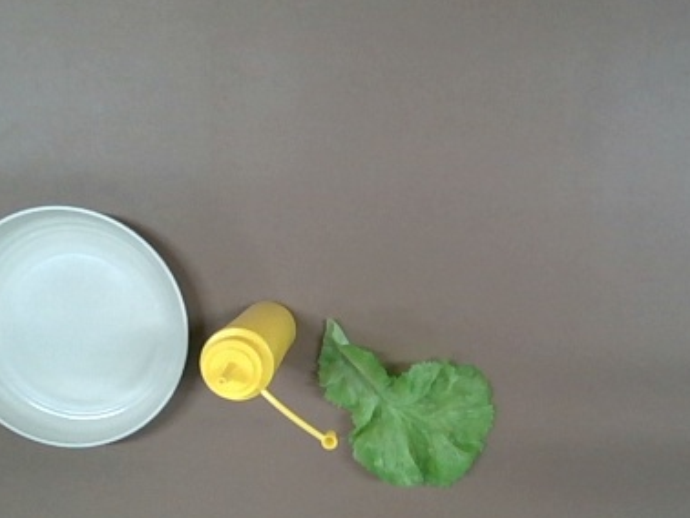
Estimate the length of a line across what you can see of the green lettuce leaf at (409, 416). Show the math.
Actual size ≈ 14.0 cm
Endpoints: (324, 389), (484, 441)
Size in pixels = √((484 − 324)² + (441 − 389)²) = 168 px
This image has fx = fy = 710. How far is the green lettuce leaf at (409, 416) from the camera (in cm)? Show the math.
Distance from the camera = focal length × actual size / size in pixels = 710 × 14.0 / 168 = 59.2 cm
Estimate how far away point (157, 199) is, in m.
0.569
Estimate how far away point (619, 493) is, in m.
0.605
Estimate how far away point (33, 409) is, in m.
0.589
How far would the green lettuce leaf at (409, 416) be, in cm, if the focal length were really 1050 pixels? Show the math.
Distance from the camera = focal length × actual size / size in pixels = 1050 × 14.0 / 168 = 87.5 cm
